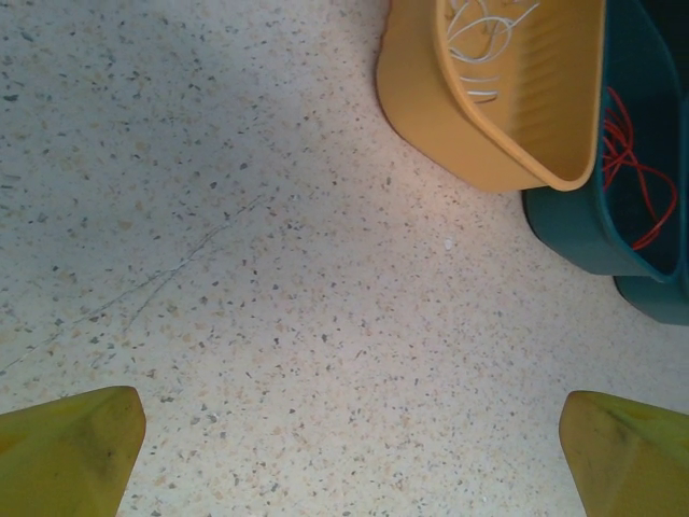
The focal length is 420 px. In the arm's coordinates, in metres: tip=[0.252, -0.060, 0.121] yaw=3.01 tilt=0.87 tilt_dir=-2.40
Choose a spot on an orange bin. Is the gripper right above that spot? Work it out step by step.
Orange bin: pixel (467, 129)
Going straight down, the gripper lands at: (194, 368)
Gap right in the image: about 0.122 m
Gap up in the image: about 0.124 m
Image right, in the arm's axes = (cos(yaw), sin(yaw)) = (cos(3.01), sin(3.01)) = (-0.991, 0.131)
Image up, in the arm's axes = (-sin(yaw), cos(yaw)) = (-0.131, -0.991)
Move = gap right * image right + gap up * image up = 0.122 * (-0.991, 0.131) + 0.124 * (-0.131, -0.991) = (-0.137, -0.107) m
New position = tip + move = (0.252, -0.060) + (-0.137, -0.107) = (0.115, -0.167) m
Length of the move = sqrt((-0.137)^2 + (-0.107)^2) = 0.174 m
Lined up (within 0.02 m)? 0.174 >= 0.02, so no
